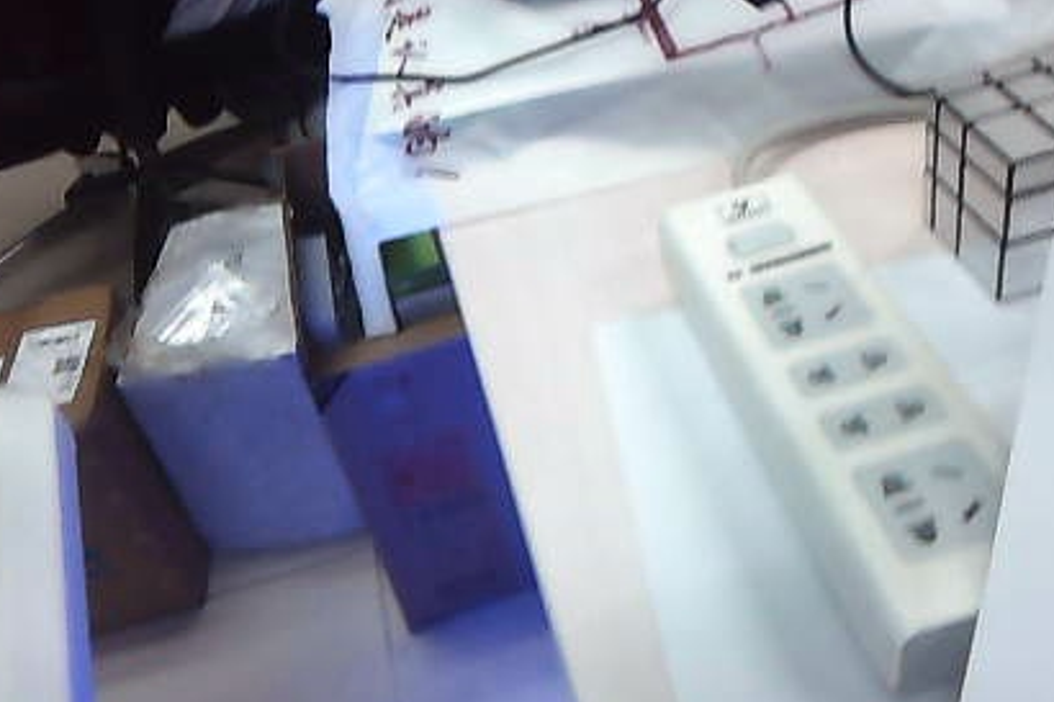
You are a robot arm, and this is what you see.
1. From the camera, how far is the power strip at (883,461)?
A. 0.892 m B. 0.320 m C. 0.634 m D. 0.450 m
B.
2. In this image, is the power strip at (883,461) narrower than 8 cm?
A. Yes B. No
A.
